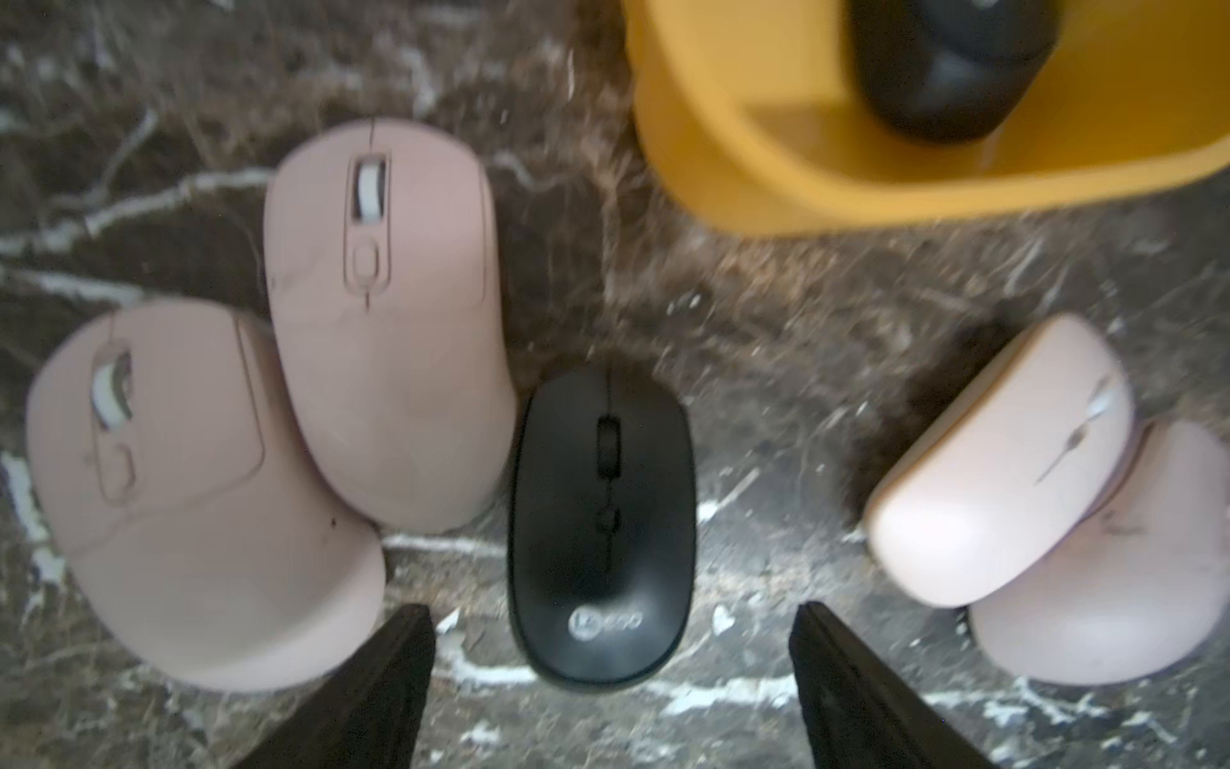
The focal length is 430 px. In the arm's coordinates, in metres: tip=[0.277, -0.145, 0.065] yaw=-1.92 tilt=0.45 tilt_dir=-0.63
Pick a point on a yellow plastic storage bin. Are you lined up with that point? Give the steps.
Yellow plastic storage bin: pixel (766, 145)
Where the gripper would land: (597, 571)
Gap right in the image: about 0.028 m
Gap up in the image: about 0.092 m
Image right, in the arm's axes = (cos(yaw), sin(yaw)) = (cos(-1.92), sin(-1.92)) = (-0.342, -0.940)
Image up, in the arm's axes = (-sin(yaw), cos(yaw)) = (0.940, -0.342)
Move = gap right * image right + gap up * image up = 0.028 * (-0.342, -0.940) + 0.092 * (0.940, -0.342) = (0.077, -0.058) m
Goal = tip + move = (0.277, -0.145) + (0.077, -0.058) = (0.354, -0.203) m
Length of the move = sqrt(0.077^2 + (-0.058)^2) = 0.096 m
Lined up (within 0.02 m)? 0.096 >= 0.02, so no
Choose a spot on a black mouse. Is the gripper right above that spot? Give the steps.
Black mouse: pixel (604, 479)
Where the gripper would land: (597, 571)
Gap right in the image: about 0.003 m
Gap up in the image: about 0.023 m
Image right, in the arm's axes = (cos(yaw), sin(yaw)) = (cos(-1.92), sin(-1.92)) = (-0.342, -0.940)
Image up, in the arm's axes = (-sin(yaw), cos(yaw)) = (0.940, -0.342)
Move = gap right * image right + gap up * image up = 0.003 * (-0.342, -0.940) + 0.023 * (0.940, -0.342) = (0.021, -0.011) m
Goal = tip + move = (0.277, -0.145) + (0.021, -0.011) = (0.298, -0.156) m
Length of the move = sqrt(0.021^2 + (-0.011)^2) = 0.024 m
Lined up (within 0.02 m)? 0.024 >= 0.02, so no
